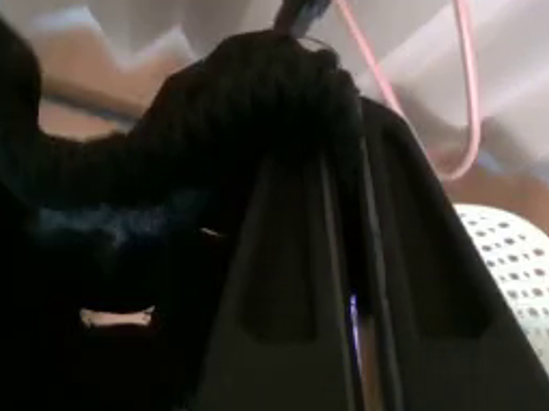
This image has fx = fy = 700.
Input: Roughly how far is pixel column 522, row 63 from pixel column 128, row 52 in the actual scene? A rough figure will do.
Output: 26 inches
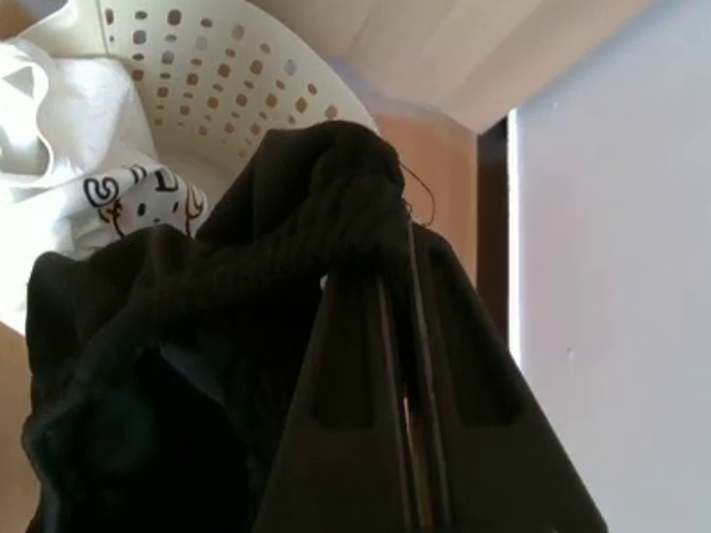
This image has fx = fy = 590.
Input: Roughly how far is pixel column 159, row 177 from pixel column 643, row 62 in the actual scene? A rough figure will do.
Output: 26 inches
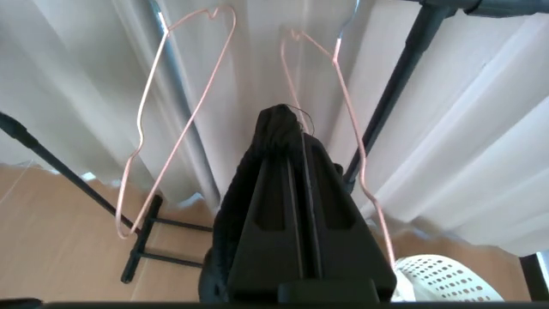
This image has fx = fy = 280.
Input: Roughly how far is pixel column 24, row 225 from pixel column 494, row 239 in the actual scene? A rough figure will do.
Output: 84 inches
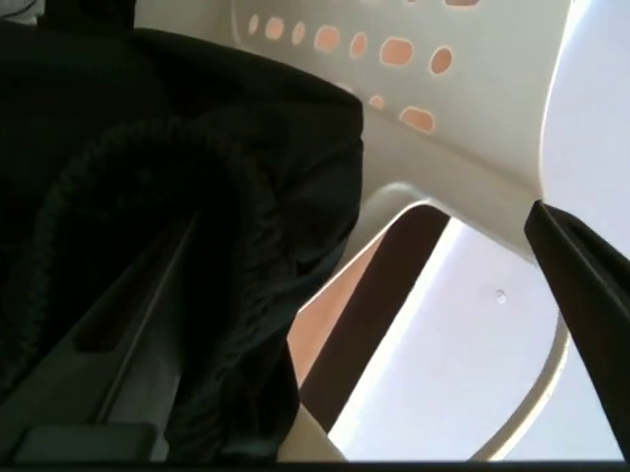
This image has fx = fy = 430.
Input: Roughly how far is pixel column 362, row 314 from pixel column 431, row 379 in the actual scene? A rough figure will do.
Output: 6 inches
